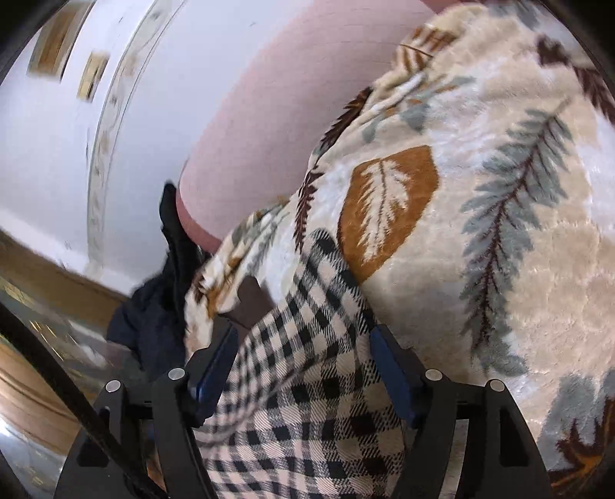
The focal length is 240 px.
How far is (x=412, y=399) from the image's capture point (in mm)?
63

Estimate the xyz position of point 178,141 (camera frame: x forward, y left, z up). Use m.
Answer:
(0.584, 0.384, 0.370)

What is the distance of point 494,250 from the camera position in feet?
0.41

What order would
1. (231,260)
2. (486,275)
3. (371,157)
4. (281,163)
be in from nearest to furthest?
(486,275), (371,157), (281,163), (231,260)

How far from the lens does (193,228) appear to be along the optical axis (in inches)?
21.33

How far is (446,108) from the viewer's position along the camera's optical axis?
7.04 inches

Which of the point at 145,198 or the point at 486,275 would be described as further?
the point at 145,198

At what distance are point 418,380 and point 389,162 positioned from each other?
233 mm

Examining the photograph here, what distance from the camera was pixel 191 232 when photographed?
0.55 metres

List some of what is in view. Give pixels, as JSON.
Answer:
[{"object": "thin black cable", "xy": [58, 369]}]

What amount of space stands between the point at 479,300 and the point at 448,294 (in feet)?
0.08

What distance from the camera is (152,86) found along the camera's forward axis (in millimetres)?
429

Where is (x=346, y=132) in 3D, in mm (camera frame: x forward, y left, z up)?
(322, -67, 201)

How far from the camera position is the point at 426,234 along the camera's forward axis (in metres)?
0.18

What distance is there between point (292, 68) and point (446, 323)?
1.371 ft

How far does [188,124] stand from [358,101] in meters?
0.51

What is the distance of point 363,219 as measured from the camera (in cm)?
24.8

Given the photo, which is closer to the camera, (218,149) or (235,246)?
(218,149)
